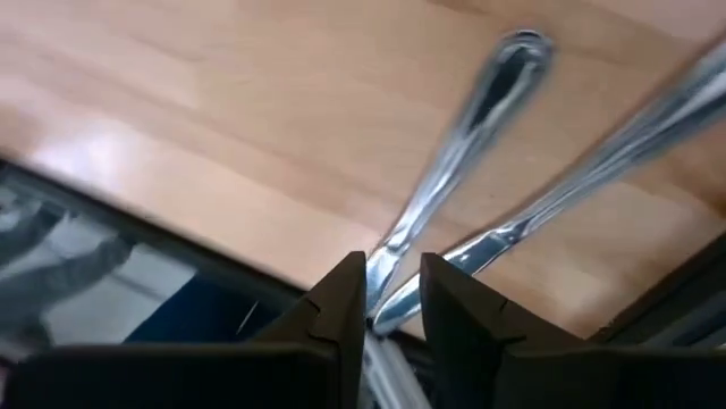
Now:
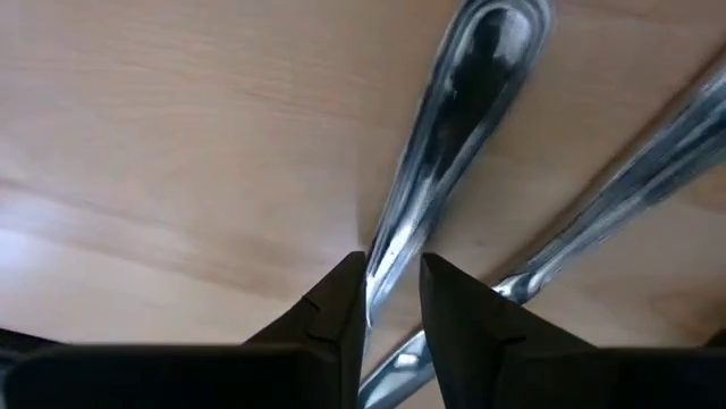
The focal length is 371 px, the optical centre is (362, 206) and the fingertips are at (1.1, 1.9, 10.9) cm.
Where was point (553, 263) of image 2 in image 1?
[542, 214]
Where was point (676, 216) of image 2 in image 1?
[630, 195]
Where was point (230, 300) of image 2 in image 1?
[309, 215]
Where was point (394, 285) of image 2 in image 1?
[428, 220]
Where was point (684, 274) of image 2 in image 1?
[633, 239]
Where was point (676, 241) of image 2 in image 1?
[630, 213]
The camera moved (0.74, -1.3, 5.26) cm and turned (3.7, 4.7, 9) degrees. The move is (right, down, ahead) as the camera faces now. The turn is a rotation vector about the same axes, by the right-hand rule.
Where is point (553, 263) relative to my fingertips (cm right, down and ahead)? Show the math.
Match in image 1: (542, 214)
Lens distortion: small
With the camera's turn undone = (542, 214) rotated by (-3.7, -4.7, -9) degrees = (507, 212)
Disparity in y = 212 - 263 = -51 px
Pixels from centre = 212 - 206 = 6 px
Depth = (focal length × move down - pixels from centre × move ahead) / disparity = (371 × (-1.3) - 6 × 5.26) / (-51) = (-482.3 - 31.56) / (-51) = -513.86 / (-51) = 10.1 cm
Right of the camera = (x - centre x) × depth / focal length = (553 - 362) × 10.1 / 371 = 5.2 cm
Down from the camera = (y - centre y) × depth / focal length = (263 - 206) × 10.1 / 371 = 1.6 cm
Offset = (right, down, depth) - fingertips = (5.2, 1.6, 10.1) - (1.1, 1.9, 10.9) = (4.1, -0.3, -0.8) cm
If I closed now, would that point be between the fingertips? maybe
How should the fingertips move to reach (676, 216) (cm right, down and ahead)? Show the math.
Match in image 1: (630, 195)
Lens distortion: small
With the camera's turn undone = (630, 195) rotated by (-3.7, -4.7, -9) degrees = (583, 182)
Disparity in x = 583 - 676 = -93 px
Pixels from centre = 583 - 362 = 221 px
Depth = (focal length × move right - pixels from centre × move ahead) / disparity = (371 × 0.74 - 221 × 5.26) / (-93) = (274.54 - 1162.46) / (-93) = -887.92 / (-93) = 9.5 cm
Right of the camera = (x - centre x) × depth / focal length = (676 - 362) × 9.5 / 371 = 8.0 cm
Down from the camera = (y - centre y) × depth / focal length = (216 - 206) × 9.5 / 371 = 0.3 cm
Offset = (right, down, depth) - fingertips = (8.0, 0.3, 9.5) - (1.1, 1.9, 10.9) = (6.9, -1.6, -1.4) cm
If I closed now, would that point be between the fingertips? no
